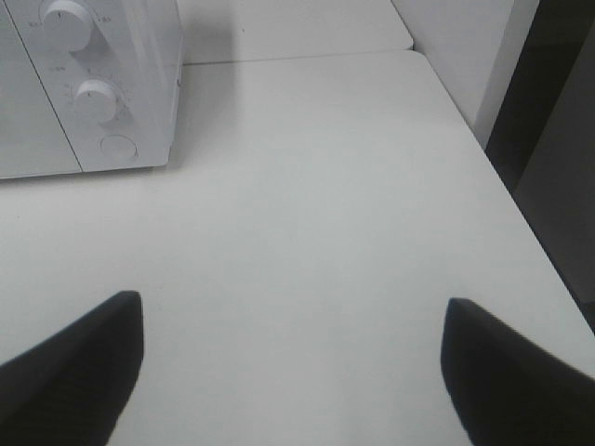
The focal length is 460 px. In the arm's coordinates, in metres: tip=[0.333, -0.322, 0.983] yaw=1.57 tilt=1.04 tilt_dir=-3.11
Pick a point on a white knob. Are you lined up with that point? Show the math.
White knob: at (69, 23)
Spot straight below the gripper: below the image
Error right in the image ≈ -0.186 m
Error up in the image ≈ 0.307 m
Image right, in the arm's axes = (cos(yaw), sin(yaw)) = (cos(1.57), sin(1.57)) = (0.001, 1.000)
Image up, in the arm's axes = (-sin(yaw), cos(yaw)) = (-1.000, 0.001)
Move = error right * image right + error up * image up = -0.186 * (0.001, 1.000) + 0.307 * (-1.000, 0.001) = (-0.307, -0.186) m
New position = tip + move = (0.333, -0.322) + (-0.307, -0.186) = (0.026, -0.508) m
Length of the move = sqrt((-0.307)^2 + (-0.186)^2) = 0.359 m
Lined up (within 0.02 m)? 0.359 >= 0.02, so no
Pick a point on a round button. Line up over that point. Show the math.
Round button: at (118, 148)
Spot straight below the gripper: below the image
Error right in the image ≈ -0.194 m
Error up in the image ≈ 0.307 m
Image right, in the arm's axes = (cos(yaw), sin(yaw)) = (cos(1.57), sin(1.57)) = (0.001, 1.000)
Image up, in the arm's axes = (-sin(yaw), cos(yaw)) = (-1.000, 0.001)
Move = error right * image right + error up * image up = -0.194 * (0.001, 1.000) + 0.307 * (-1.000, 0.001) = (-0.307, -0.194) m
New position = tip + move = (0.333, -0.322) + (-0.307, -0.194) = (0.026, -0.516) m
Length of the move = sqrt((-0.307)^2 + (-0.194)^2) = 0.363 m
Lined up already (within 0.02 m)? 0.363 >= 0.02, so no
